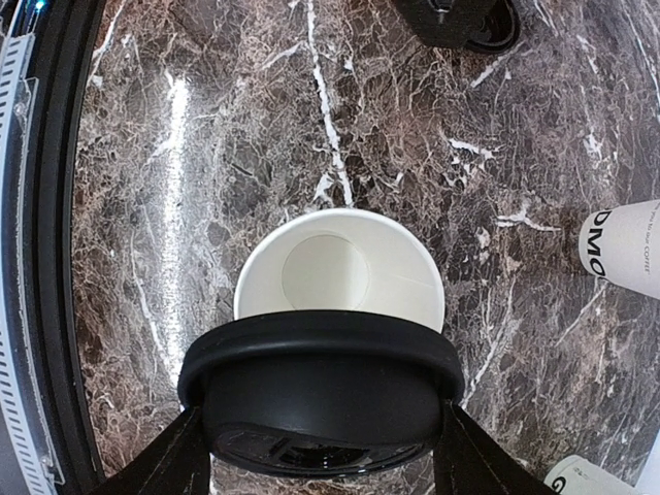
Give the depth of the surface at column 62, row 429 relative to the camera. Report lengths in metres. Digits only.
0.247
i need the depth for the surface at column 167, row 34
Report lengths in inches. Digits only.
9.1
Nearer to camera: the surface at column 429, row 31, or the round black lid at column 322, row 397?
round black lid at column 322, row 397
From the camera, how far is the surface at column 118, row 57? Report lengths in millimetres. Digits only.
230
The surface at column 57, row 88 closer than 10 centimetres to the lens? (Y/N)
N
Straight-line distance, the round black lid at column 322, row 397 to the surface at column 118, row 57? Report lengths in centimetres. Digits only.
30.0
